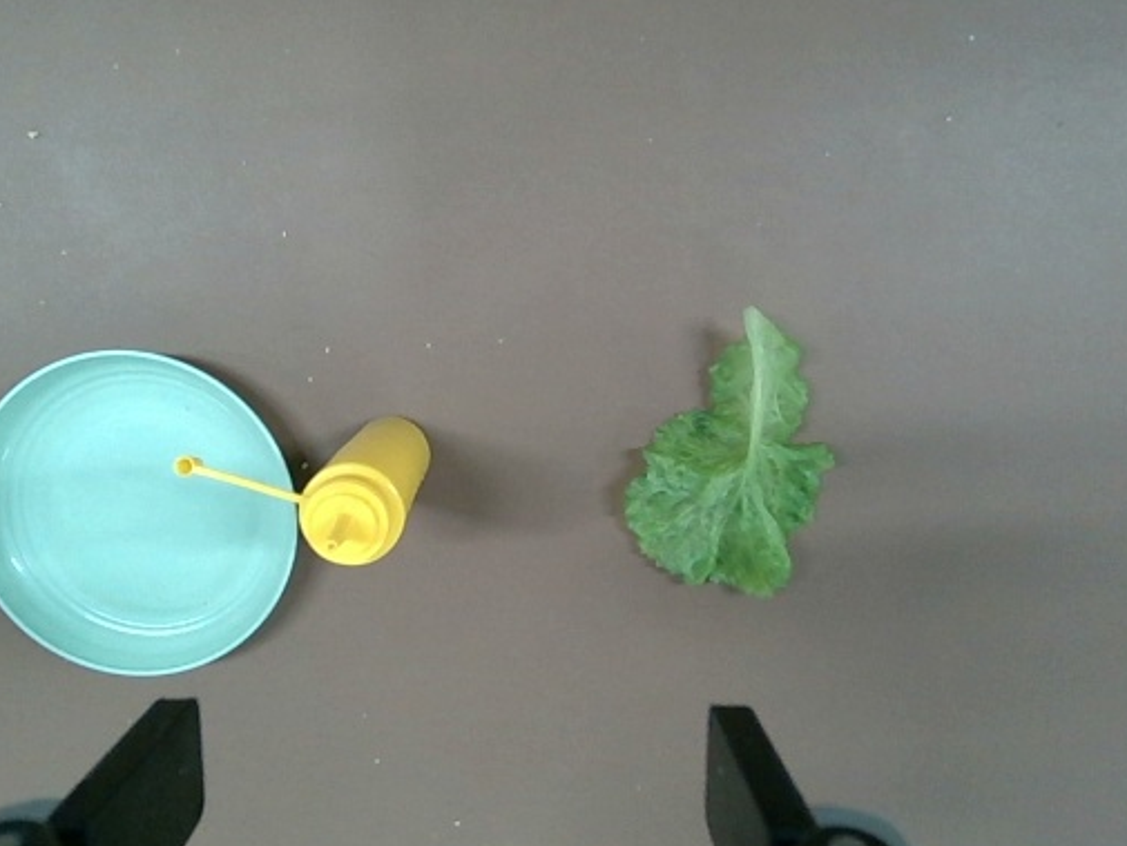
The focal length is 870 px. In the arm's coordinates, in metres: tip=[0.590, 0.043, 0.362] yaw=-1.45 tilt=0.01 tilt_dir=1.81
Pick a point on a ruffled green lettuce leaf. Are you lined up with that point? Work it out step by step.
Ruffled green lettuce leaf: pixel (733, 472)
Spot straight below the gripper: (504, 438)
Gap right in the picture ≈ 0.134 m
Gap up in the picture ≈ -0.018 m
Picture right, in the arm's axes = (cos(yaw), sin(yaw)) = (cos(-1.45), sin(-1.45)) = (0.121, -0.993)
Picture up, in the arm's axes = (-sin(yaw), cos(yaw)) = (0.993, 0.121)
Move = gap right * picture right + gap up * picture up = 0.134 * (0.121, -0.993) + (-0.018) * (0.993, 0.121) = (-0.002, -0.135) m
Goal = tip + move = (0.590, 0.043) + (-0.002, -0.135) = (0.588, -0.092) m
Length of the move = sqrt((-0.002)^2 + (-0.135)^2) = 0.135 m
Lined up (within 0.02 m)? 0.135 >= 0.02, so no
